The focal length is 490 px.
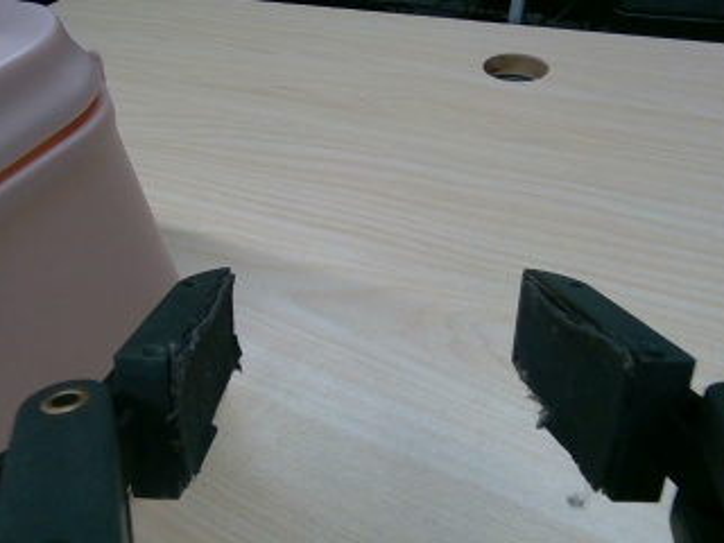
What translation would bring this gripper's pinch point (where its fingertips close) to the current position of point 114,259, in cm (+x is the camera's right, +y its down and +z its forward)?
(-6.9, -1.0, 1.6)

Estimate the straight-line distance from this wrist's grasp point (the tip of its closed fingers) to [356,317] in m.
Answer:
0.121

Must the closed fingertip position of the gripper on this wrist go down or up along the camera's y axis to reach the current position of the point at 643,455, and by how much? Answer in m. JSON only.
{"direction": "down", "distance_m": 0.020}

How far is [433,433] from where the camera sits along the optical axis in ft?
0.635

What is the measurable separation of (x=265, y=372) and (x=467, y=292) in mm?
102

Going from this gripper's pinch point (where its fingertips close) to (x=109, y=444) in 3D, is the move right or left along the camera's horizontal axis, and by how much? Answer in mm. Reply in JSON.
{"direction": "left", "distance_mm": 31}

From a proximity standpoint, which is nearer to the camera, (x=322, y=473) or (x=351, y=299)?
(x=322, y=473)

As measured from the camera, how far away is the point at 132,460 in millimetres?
68

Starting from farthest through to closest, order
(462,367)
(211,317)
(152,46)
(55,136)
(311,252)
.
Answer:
(152,46), (311,252), (462,367), (55,136), (211,317)

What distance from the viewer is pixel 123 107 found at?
379 mm

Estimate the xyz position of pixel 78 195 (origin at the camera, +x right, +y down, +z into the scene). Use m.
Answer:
(-0.068, -0.018, 0.114)

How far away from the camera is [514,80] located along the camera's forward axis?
40.4 cm

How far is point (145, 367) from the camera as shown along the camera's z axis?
0.066 m

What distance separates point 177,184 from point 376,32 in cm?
25.8

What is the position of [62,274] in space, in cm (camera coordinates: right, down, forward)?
(-7.3, 0.1, 11.5)

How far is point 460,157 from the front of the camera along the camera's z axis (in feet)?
1.036

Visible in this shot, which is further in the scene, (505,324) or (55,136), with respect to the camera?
(505,324)

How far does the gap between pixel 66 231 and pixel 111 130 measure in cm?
2.8

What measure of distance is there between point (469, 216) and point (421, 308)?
7.2 cm

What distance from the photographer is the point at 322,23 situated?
47.9 centimetres

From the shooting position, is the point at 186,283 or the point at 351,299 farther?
the point at 351,299

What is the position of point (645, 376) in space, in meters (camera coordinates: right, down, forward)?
(0.039, 0.014, 0.069)

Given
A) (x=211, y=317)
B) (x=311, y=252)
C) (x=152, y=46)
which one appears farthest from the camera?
(x=152, y=46)

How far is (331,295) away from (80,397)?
0.180 m

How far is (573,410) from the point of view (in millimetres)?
83

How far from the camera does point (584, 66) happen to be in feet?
1.289

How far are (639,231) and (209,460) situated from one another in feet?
0.778
